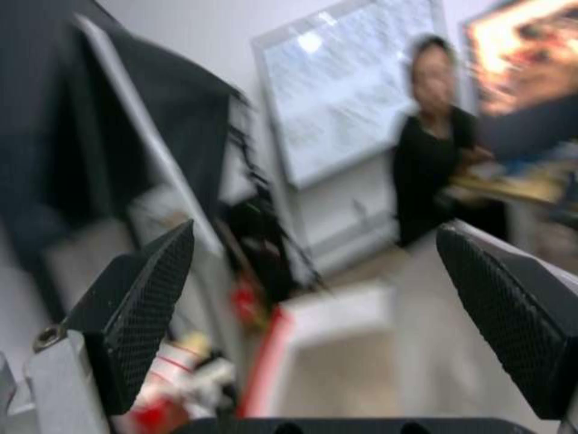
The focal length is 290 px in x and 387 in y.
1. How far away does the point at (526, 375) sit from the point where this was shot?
around 76 mm
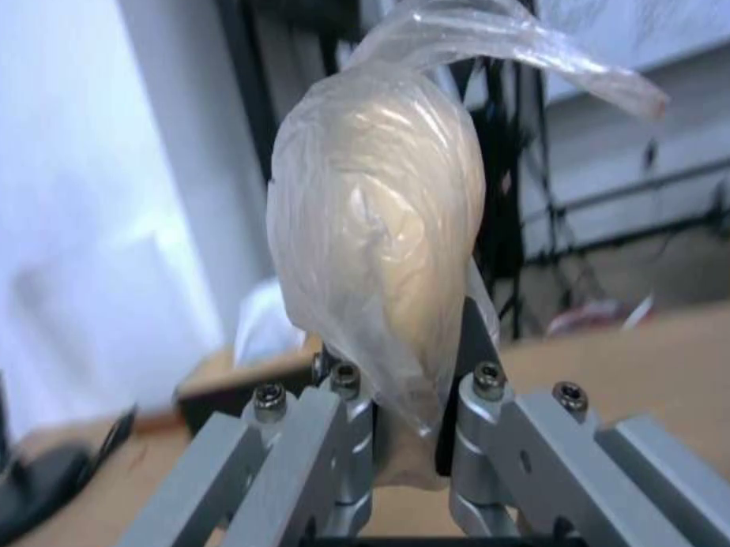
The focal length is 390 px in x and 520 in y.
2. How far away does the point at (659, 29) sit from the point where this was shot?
around 1859 mm
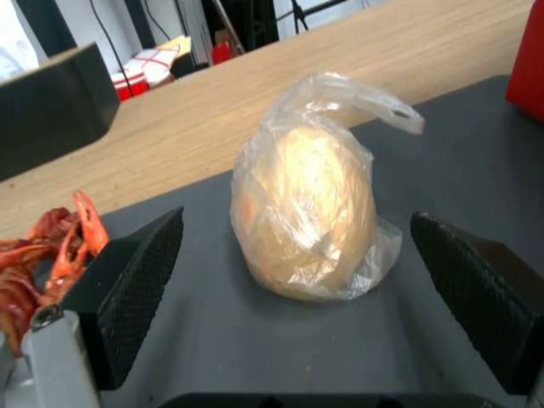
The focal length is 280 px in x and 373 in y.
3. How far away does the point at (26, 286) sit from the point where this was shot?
around 175 mm
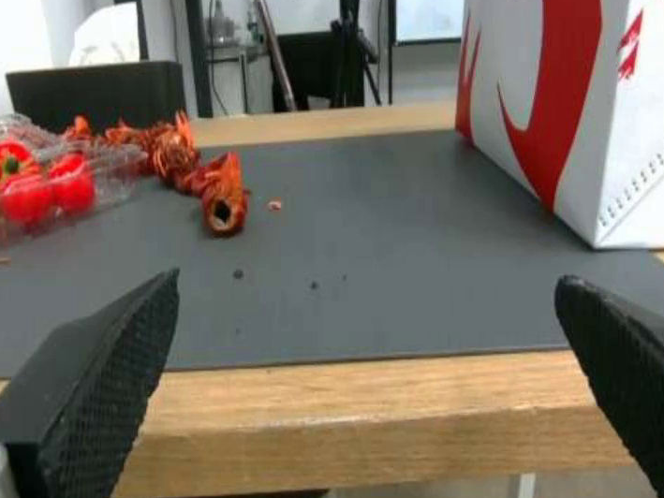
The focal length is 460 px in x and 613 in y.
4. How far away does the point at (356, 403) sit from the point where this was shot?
around 155 mm
